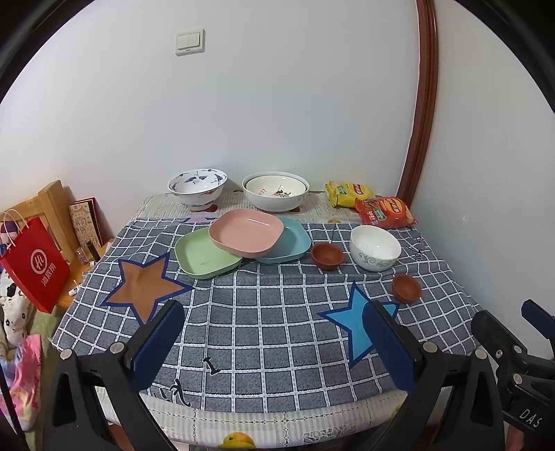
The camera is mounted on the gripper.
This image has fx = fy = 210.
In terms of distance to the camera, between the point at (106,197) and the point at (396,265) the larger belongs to the point at (106,197).
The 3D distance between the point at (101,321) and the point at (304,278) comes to 41 centimeters.
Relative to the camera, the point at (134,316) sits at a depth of 31 centimeters.
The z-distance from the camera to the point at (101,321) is 28 centimeters.
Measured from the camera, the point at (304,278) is 40 centimeters away.
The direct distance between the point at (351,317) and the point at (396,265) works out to 19 centimeters.
